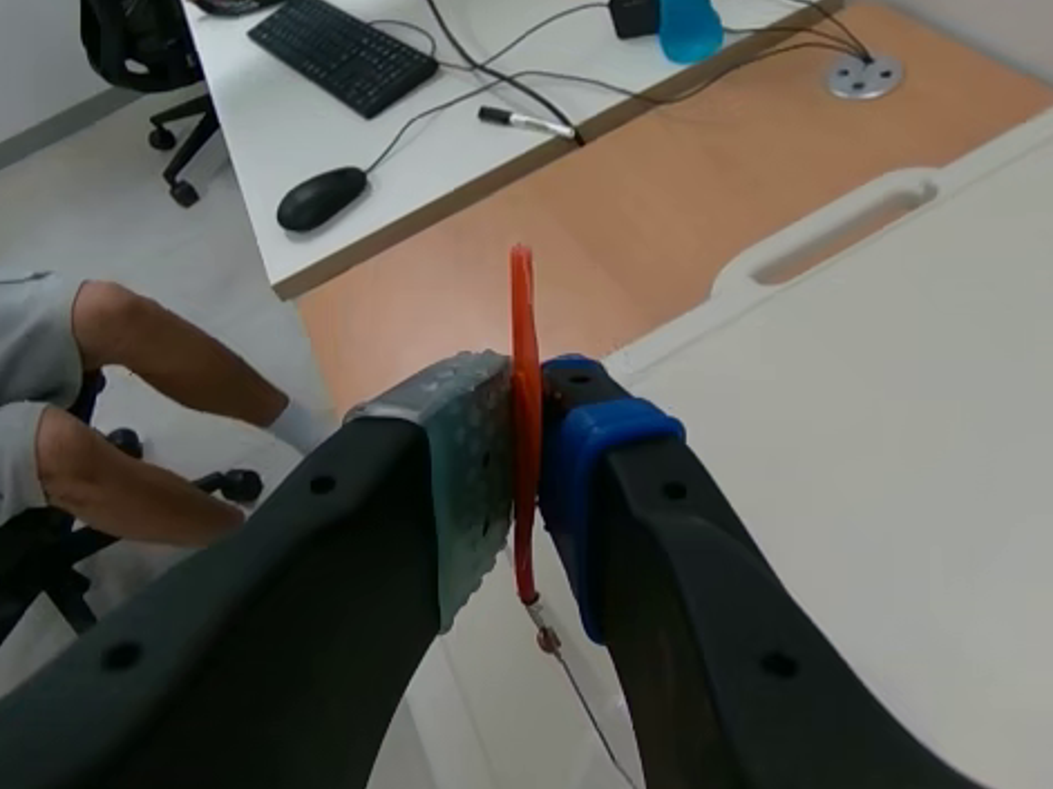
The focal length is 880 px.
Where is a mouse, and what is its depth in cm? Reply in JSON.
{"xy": [331, 193], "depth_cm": 92.5}
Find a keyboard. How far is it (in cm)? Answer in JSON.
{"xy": [356, 61], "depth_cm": 110.8}
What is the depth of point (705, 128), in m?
0.872
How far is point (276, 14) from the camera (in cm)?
126.8
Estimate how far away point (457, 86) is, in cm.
102.7
